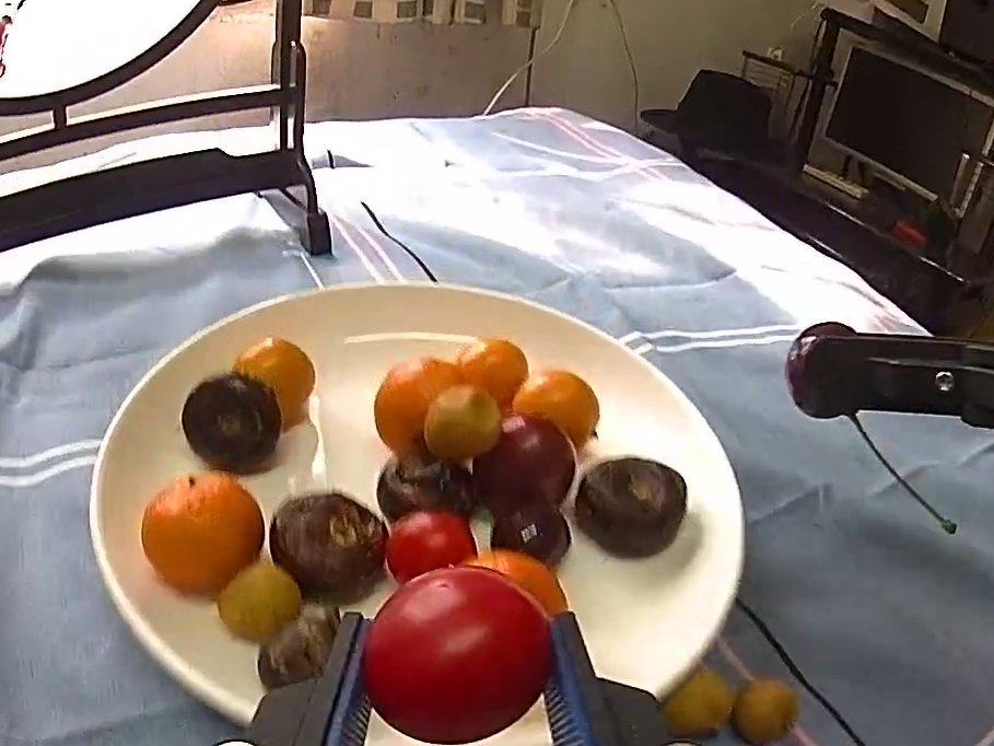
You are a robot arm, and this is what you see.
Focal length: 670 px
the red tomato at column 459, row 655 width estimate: 32mm.
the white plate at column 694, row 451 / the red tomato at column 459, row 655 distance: 208mm.
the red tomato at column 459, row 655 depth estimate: 106mm.
